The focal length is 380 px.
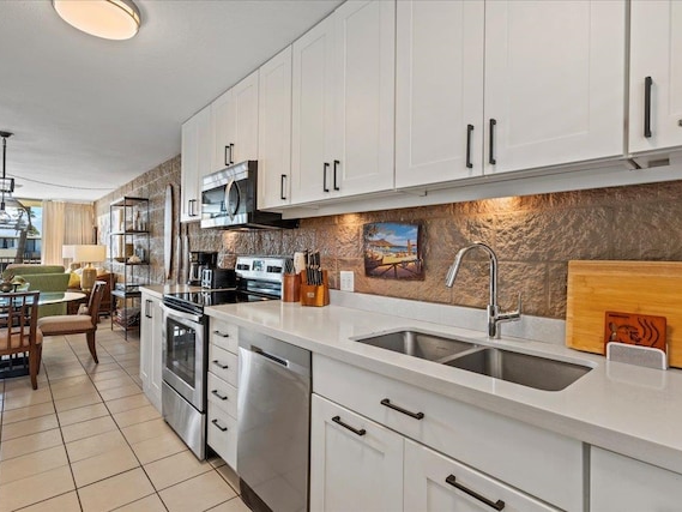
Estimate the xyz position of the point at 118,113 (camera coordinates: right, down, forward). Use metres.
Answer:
(-1.86, -1.19, 3.20)

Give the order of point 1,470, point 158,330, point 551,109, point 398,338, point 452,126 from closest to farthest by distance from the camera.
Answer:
1. point 551,109
2. point 452,126
3. point 398,338
4. point 1,470
5. point 158,330

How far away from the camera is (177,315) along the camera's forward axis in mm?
2377

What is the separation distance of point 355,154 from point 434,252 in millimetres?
575

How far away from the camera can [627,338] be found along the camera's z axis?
3.58 feet

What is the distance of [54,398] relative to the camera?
313cm

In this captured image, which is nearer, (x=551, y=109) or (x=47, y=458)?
(x=551, y=109)

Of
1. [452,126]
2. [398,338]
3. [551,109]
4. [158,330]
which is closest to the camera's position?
[551,109]

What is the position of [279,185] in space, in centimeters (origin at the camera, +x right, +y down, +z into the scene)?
(-35, -41, 217)

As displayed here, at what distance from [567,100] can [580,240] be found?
49 centimetres

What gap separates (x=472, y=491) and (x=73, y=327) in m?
4.41

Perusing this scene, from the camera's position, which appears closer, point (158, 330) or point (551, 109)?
point (551, 109)

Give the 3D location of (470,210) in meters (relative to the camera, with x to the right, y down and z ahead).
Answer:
(0.56, -0.20, 1.60)

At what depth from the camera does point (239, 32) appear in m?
2.02

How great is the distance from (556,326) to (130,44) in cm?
256

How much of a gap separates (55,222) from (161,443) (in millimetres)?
9143

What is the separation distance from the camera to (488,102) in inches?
47.6

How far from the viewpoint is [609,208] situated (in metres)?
1.22

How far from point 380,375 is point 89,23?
2.06 m

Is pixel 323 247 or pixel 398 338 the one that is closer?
pixel 398 338

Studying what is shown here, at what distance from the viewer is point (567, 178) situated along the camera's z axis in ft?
4.06

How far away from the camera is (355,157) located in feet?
5.56

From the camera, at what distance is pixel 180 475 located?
2.06 m
